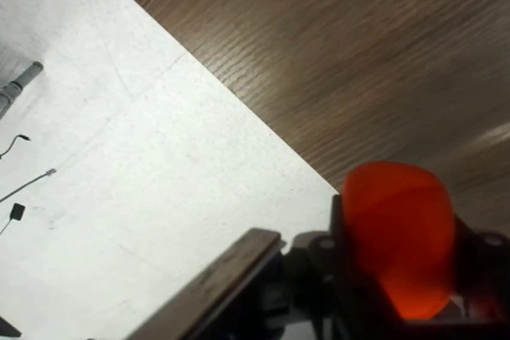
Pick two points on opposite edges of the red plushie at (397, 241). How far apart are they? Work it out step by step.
Real size ≈ 3.3 cm
Opposite edges: (352, 241), (455, 241)
Size in the image = 455 - 352 = 103 px
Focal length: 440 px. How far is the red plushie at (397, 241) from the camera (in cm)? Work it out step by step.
Distance = focal length · real size / size in the image = 440 · 3.3 / 103 = 14.1 cm
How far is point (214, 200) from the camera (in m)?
1.354
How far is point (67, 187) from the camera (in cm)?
140.5
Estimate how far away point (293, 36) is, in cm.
18.3
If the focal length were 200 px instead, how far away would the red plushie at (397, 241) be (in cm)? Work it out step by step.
Distance = focal length · real size / size in the image = 200 · 3.3 / 103 = 6.4 cm
